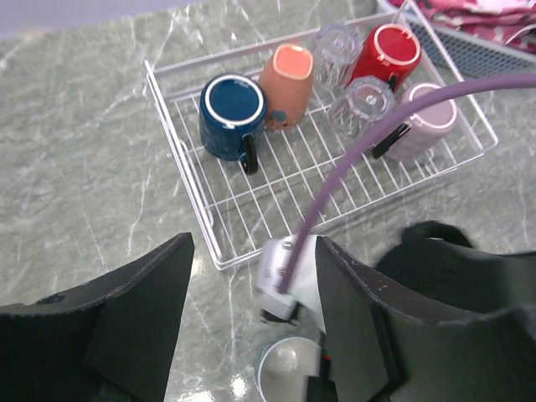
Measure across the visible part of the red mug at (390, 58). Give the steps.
Real span ≈ 7.7 cm
Opposite edges: (363, 48), (414, 68)
Span in pixels = √((414 - 363)² + (68 - 48)²) = 55 px
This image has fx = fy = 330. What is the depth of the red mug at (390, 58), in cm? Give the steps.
Distance from the camera = focal length · real span / span in pixels = 330 · 7.7 / 55 = 46.2 cm
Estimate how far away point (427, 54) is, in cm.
60.6
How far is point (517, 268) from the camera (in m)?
0.106
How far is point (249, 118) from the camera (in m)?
0.393
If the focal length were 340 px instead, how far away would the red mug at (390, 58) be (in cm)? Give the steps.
Distance from the camera = focal length · real span / span in pixels = 340 · 7.7 / 55 = 47.6 cm
